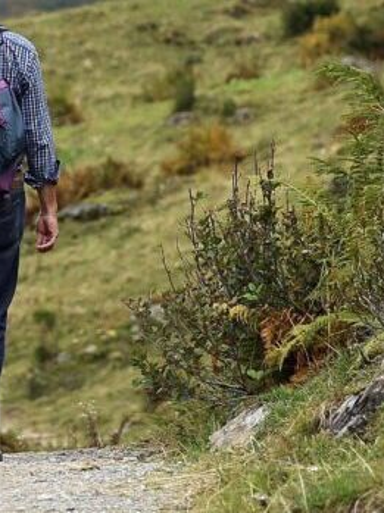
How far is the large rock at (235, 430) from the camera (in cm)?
1374.2
